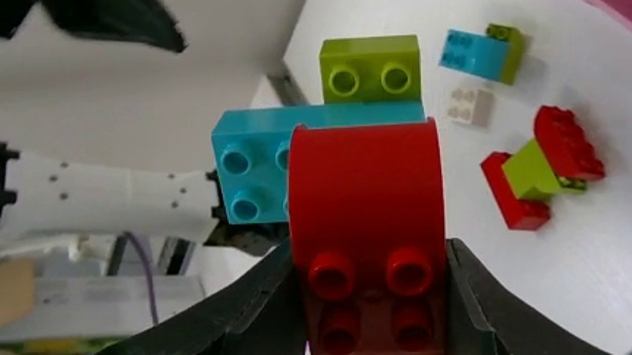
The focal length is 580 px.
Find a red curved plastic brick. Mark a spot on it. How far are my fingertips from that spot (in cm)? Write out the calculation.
Where the fingertips would meet: pixel (377, 246), depth ~ 14.9 cm
Red curved plastic brick: pixel (365, 184), depth ~ 11.6 cm
Forward = object depth - fingertip depth = 11.6 - 14.9 = -3.3 cm
Right of the fingertips ~ -0.1 cm
Down from the fingertips ~ -1.7 cm
Distance = sqrt(forward**2 + right**2 + down**2) = sqrt((-3.3)**2 + (-0.1)**2 + (-1.7)**2) = 3.7 cm
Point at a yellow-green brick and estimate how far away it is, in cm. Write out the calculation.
Position in the image: (365, 69)
Edges: (321, 71), (418, 67)
Apparent span = sqrt((418 - 321)**2 + (71 - 67)**2) = 97 px
Physical span ~ 3.0 cm
Depth = focal length * physical span / apparent span = 580 * 3.0 / 97 = 17.9 cm
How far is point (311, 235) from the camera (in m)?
0.119
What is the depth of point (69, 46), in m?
0.755
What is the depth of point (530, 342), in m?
0.079
